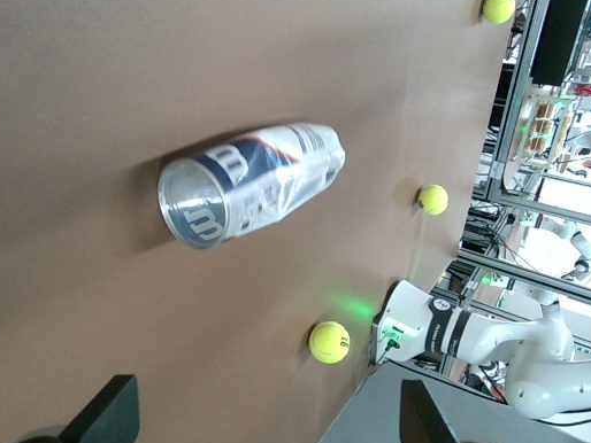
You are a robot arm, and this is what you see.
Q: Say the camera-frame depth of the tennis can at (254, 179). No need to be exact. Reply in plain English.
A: 40 centimeters or so.
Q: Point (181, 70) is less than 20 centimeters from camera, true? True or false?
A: False.
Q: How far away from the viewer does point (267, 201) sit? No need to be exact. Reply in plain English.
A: Around 41 centimeters.
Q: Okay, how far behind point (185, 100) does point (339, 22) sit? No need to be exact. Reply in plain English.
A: by 17 centimeters
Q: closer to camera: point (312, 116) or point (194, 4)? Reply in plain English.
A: Point (194, 4) is nearer.
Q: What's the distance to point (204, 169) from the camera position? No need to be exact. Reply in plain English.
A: Estimated at 37 centimeters.
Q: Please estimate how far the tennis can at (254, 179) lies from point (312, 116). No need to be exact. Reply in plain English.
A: Roughly 19 centimeters in a straight line.
